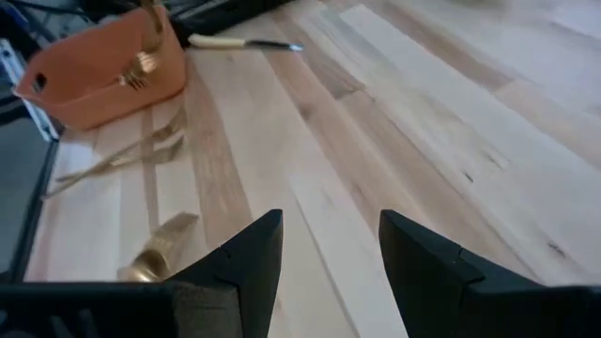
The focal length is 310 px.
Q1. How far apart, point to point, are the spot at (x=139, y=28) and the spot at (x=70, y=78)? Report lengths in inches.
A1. 5 in

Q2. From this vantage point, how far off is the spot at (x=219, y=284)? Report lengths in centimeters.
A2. 6 cm

